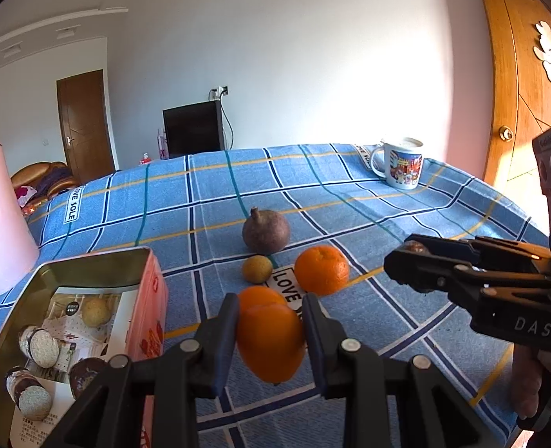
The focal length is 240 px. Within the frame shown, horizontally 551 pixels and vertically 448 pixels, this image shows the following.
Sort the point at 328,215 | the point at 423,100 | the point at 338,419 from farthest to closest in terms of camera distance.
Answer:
the point at 423,100 > the point at 328,215 > the point at 338,419

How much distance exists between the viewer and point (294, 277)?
221 millimetres

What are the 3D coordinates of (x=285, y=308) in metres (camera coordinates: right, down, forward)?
(0.005, 0.039, 0.108)

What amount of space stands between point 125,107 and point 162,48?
1.389m

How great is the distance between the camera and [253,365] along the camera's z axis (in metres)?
0.097

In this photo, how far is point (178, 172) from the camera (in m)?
0.398

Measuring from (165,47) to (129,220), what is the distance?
2.419 meters

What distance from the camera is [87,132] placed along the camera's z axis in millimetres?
2915

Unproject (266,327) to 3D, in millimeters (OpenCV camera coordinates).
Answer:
(-4, 45, 97)

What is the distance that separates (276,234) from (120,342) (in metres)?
0.175

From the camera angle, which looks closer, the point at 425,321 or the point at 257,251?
the point at 425,321

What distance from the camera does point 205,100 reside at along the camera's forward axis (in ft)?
5.633

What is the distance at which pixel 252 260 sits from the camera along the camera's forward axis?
21.3cm

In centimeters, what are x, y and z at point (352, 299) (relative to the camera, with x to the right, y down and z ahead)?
(6.7, 6.5, 19.3)

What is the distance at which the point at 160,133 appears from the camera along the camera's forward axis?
6.997ft

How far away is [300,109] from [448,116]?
2.714ft

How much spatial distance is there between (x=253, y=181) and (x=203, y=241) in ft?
0.584

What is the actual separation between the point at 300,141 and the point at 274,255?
1264 mm

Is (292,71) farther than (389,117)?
Yes

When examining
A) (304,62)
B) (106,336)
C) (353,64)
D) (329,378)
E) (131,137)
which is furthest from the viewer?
(131,137)

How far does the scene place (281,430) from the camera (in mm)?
97

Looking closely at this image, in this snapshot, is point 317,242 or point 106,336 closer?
point 106,336

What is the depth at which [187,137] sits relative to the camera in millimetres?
1749
